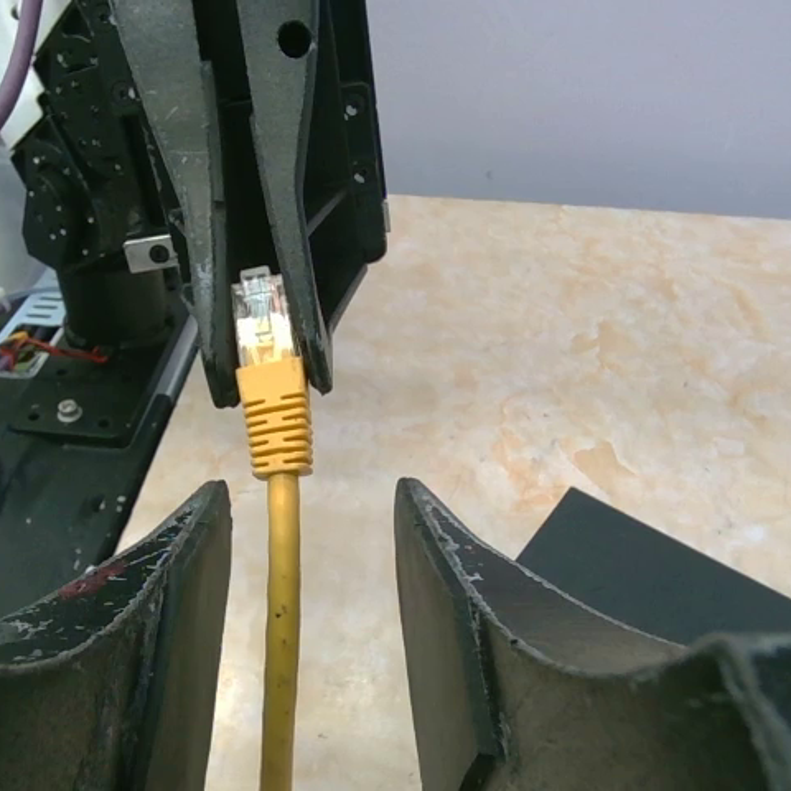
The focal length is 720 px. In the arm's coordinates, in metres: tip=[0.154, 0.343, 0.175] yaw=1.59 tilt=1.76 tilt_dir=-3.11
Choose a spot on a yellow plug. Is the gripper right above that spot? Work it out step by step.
Yellow plug: pixel (274, 391)
Where the gripper would land: (316, 498)
Error right in the image ~ -0.009 m
Error up in the image ~ 0.003 m
Image right, in the arm's axes = (cos(yaw), sin(yaw)) = (cos(1.59), sin(1.59)) = (-0.019, 1.000)
Image up, in the arm's axes = (-sin(yaw), cos(yaw)) = (-1.000, -0.019)
Move = error right * image right + error up * image up = -0.009 * (-0.019, 1.000) + 0.003 * (-1.000, -0.019) = (-0.003, -0.009) m
Target = tip + move = (0.154, 0.343) + (-0.003, -0.009) = (0.151, 0.334) m
Length of the move = sqrt((-0.003)**2 + (-0.009)**2) = 0.009 m
Lined up (within 0.02 m)? 0.009 < 0.02, so yes
